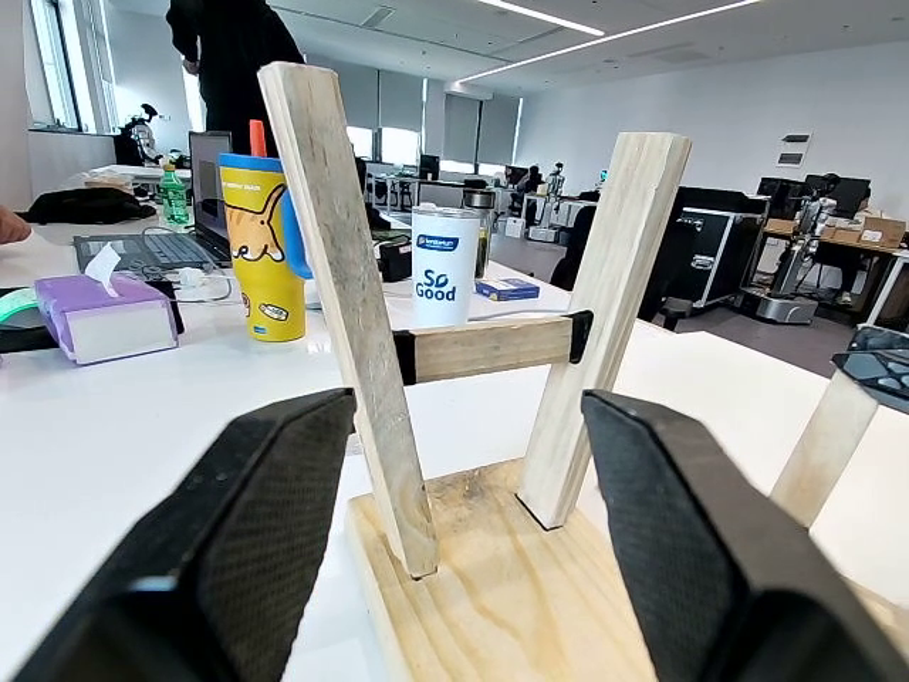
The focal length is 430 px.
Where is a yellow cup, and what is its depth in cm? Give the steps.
Location: (266, 245)
Edges: (246, 156), (287, 340)
Span in the image = √((287 - 246)² + (340 - 156)²) = 189 px
Actual span ≈ 21.0 cm
Depth = focal length × actual span / span in the image = 430 × 21.0 / 189 = 47.8 cm
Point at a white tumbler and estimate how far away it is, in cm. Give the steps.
Location: (446, 233)
Edges: (412, 267), (475, 267)
Span in the image = 475 - 412 = 63 px
Actual span ≈ 7.9 cm
Depth = focal length × actual span / span in the image = 430 × 7.9 / 63 = 53.9 cm
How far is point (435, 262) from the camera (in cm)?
52.4
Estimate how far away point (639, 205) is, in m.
0.218
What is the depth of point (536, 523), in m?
0.261
